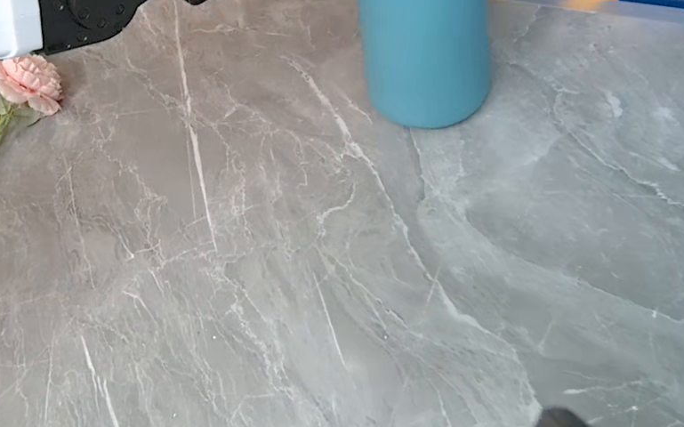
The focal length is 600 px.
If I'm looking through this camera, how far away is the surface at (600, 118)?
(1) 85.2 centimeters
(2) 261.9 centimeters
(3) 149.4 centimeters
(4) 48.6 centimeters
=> (4)
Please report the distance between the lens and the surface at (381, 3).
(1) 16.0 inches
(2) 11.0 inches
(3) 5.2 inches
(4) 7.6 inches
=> (1)
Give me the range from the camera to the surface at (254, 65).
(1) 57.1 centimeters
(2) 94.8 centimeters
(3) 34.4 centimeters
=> (1)
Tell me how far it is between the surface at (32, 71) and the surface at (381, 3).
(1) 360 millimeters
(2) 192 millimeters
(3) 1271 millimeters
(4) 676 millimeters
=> (1)
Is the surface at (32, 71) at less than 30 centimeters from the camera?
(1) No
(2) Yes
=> (1)
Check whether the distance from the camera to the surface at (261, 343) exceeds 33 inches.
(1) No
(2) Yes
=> (1)
